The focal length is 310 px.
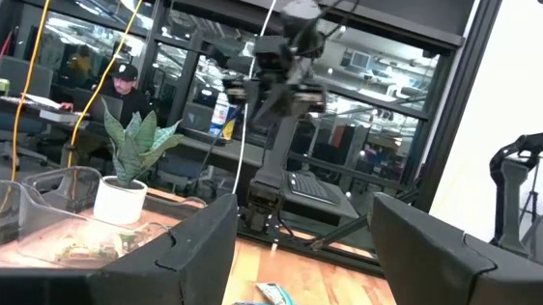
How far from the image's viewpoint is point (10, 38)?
348.9 cm

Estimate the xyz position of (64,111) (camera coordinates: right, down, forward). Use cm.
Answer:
(-136.2, -26.9, 201.9)

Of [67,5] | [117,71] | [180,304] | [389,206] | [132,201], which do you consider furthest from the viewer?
[67,5]

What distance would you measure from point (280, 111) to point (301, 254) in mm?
412

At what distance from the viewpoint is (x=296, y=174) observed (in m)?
1.512

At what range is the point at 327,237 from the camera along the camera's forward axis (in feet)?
2.596

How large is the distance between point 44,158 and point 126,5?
193.3cm

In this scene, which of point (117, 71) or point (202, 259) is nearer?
point (202, 259)

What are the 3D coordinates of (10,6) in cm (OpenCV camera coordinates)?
(-294.8, -165.1, 346.3)

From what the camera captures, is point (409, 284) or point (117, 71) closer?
point (409, 284)

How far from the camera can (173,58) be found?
3405mm

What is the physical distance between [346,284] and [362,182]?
9.805 feet

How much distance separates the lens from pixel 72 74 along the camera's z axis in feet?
11.386

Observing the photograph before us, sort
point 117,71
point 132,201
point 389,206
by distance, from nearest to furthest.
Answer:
point 389,206 → point 132,201 → point 117,71

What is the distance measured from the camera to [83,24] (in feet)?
11.363

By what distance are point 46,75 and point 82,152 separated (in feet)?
6.491

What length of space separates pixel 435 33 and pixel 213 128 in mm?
2545

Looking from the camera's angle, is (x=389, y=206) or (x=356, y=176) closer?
(x=389, y=206)

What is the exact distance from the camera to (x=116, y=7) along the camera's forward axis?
3.453m

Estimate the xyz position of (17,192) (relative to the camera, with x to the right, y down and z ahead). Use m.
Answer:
(-0.365, 0.058, 0.439)

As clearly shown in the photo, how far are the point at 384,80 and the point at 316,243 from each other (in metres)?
3.089

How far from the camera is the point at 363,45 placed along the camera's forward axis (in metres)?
3.445

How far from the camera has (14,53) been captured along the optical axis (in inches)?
137.76
